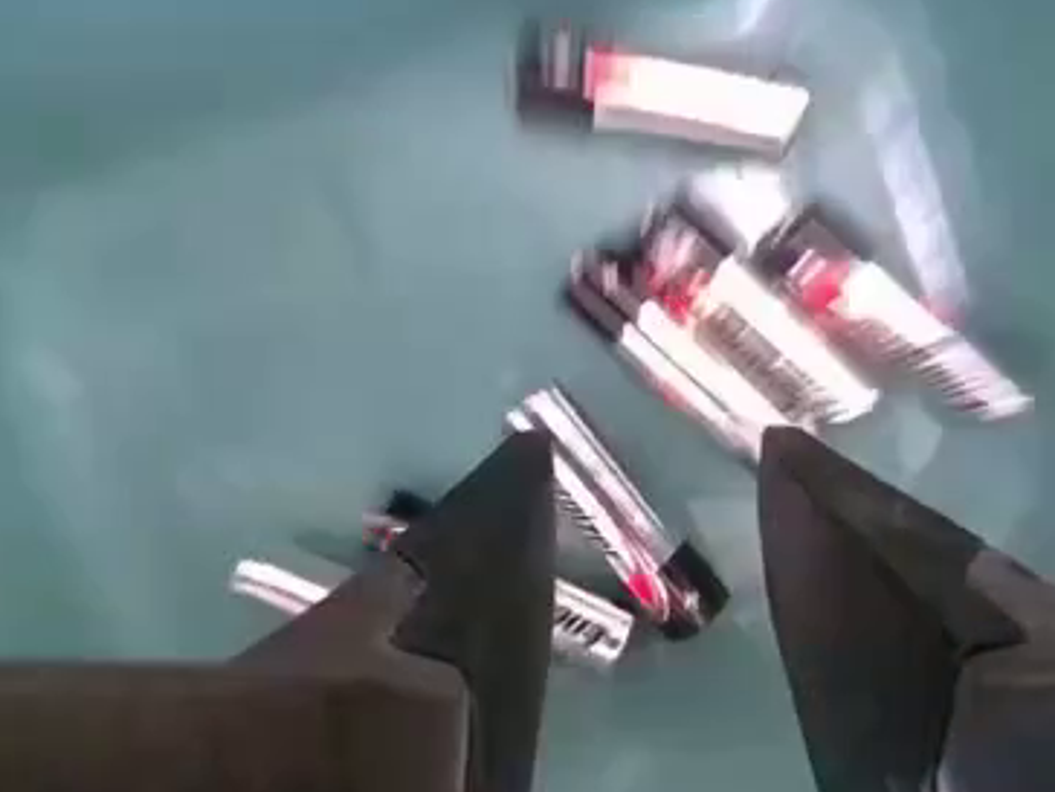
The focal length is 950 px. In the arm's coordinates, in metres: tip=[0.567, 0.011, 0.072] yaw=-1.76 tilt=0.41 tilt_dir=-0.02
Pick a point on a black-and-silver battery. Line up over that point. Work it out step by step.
Black-and-silver battery: pixel (610, 88)
Spot straight below the gripper: (641, 434)
Gap right in the image ≈ -0.007 m
Gap up in the image ≈ 0.061 m
Image right, in the arm's axes = (cos(yaw), sin(yaw)) = (cos(-1.76), sin(-1.76)) = (-0.188, -0.982)
Image up, in the arm's axes = (-sin(yaw), cos(yaw)) = (0.982, -0.188)
Move = gap right * image right + gap up * image up = -0.007 * (-0.188, -0.982) + 0.061 * (0.982, -0.188) = (0.061, -0.005) m
New position = tip + move = (0.567, 0.011) + (0.061, -0.005) = (0.628, 0.006) m
Length of the move = sqrt(0.061^2 + (-0.005)^2) = 0.061 m
Lined up already (within 0.02 m)? 0.061 >= 0.02, so no
